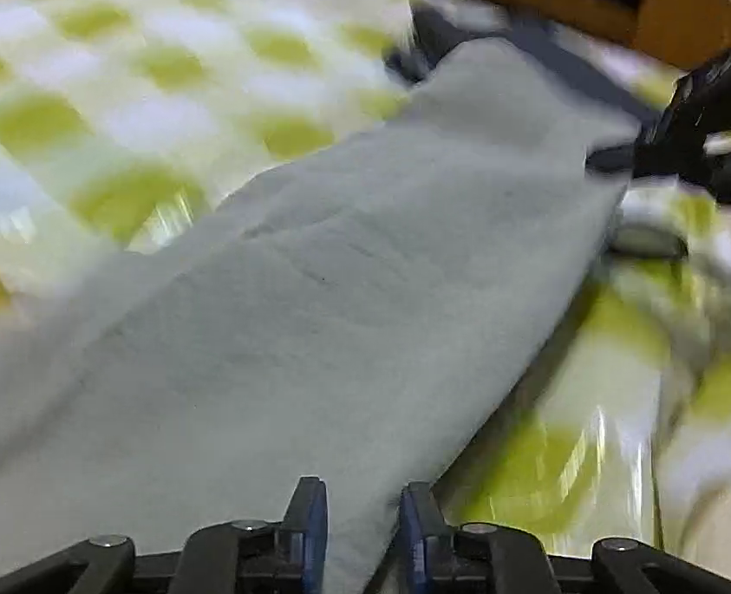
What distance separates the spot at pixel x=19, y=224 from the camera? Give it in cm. 27.3 centimetres
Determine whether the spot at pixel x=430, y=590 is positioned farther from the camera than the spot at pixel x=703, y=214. No
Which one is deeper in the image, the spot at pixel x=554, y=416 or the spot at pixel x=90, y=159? The spot at pixel x=90, y=159
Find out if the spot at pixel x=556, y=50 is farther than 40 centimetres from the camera Yes
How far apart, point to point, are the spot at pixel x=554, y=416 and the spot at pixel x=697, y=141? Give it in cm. 14.4 centimetres
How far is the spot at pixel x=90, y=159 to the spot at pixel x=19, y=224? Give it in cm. 6.7 centimetres
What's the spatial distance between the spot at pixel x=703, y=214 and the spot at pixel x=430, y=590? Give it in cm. 44.1 centimetres
